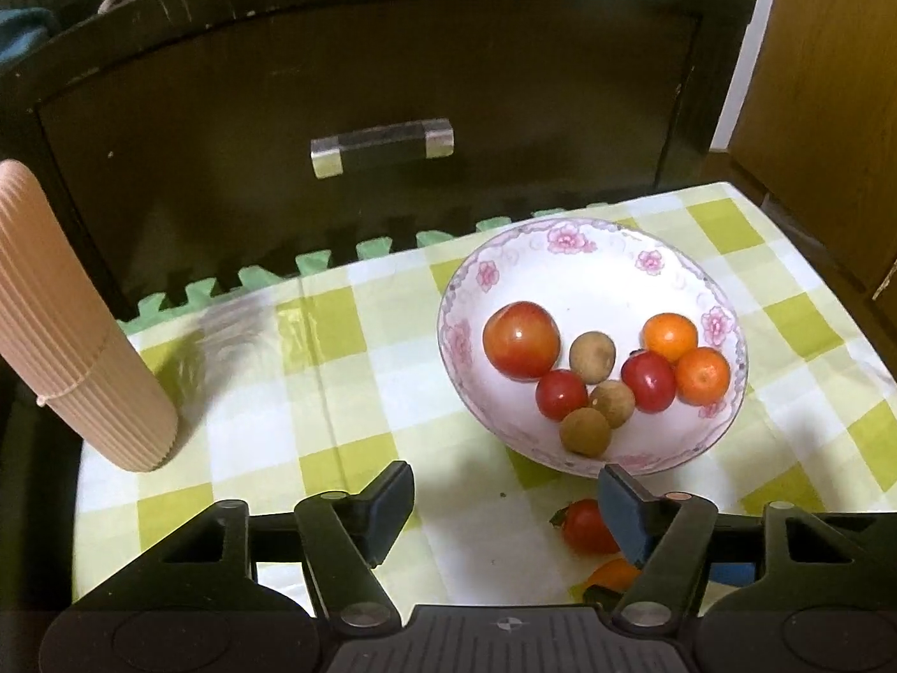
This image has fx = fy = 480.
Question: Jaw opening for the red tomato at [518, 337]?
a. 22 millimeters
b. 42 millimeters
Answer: b

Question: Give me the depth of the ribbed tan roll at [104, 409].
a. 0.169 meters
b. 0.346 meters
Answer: a

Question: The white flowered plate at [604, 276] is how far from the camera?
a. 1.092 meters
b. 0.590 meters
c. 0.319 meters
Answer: c

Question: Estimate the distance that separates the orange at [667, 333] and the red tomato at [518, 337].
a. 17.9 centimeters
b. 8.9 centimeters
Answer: b

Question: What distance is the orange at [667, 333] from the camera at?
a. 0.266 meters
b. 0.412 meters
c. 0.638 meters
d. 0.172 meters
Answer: a

